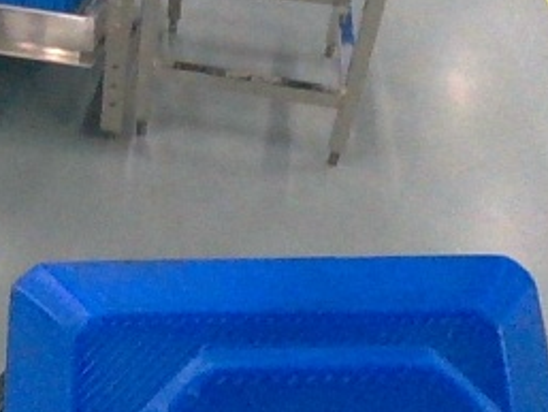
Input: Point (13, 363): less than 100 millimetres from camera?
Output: Yes
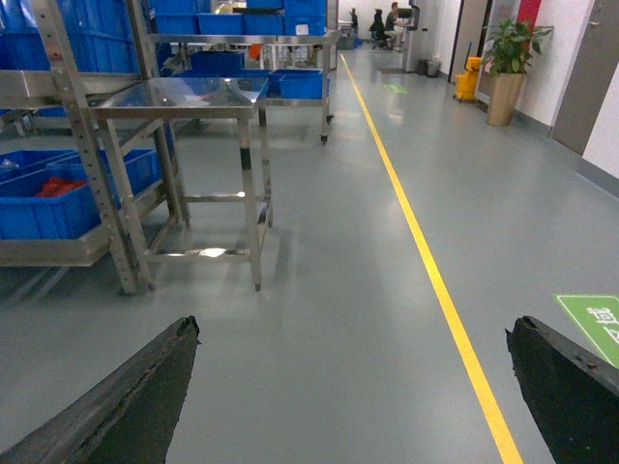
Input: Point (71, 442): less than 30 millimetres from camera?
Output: No
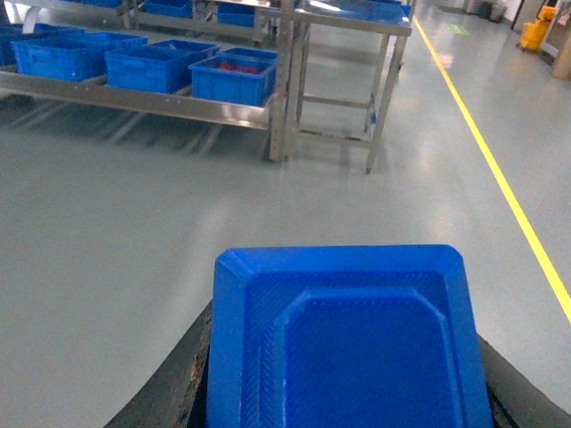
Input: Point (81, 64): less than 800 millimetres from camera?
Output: No
